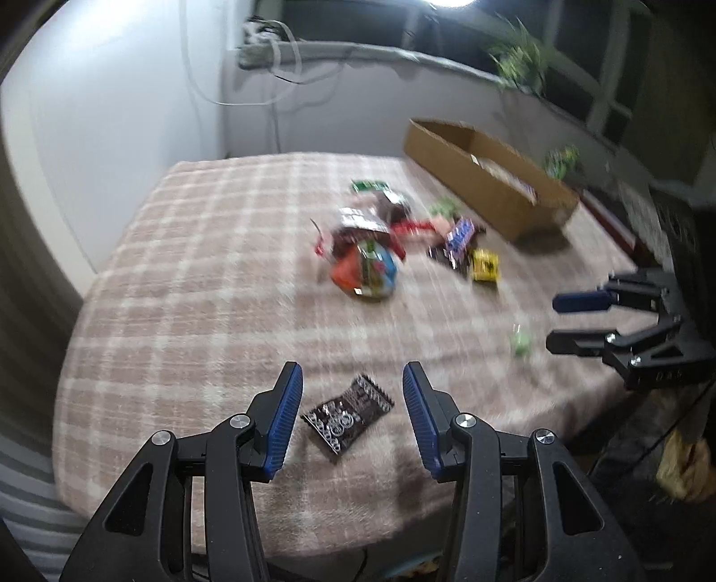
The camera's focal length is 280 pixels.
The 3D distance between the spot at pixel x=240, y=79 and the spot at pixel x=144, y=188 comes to 474 millimetres.
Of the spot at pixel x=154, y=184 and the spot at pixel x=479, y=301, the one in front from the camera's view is the spot at pixel x=479, y=301.
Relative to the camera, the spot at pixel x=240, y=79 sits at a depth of 506 millimetres.
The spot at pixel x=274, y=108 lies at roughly 596 millimetres from the camera.
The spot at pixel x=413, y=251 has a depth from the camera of 246 millimetres.
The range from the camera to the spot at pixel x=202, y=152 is 474 millimetres.
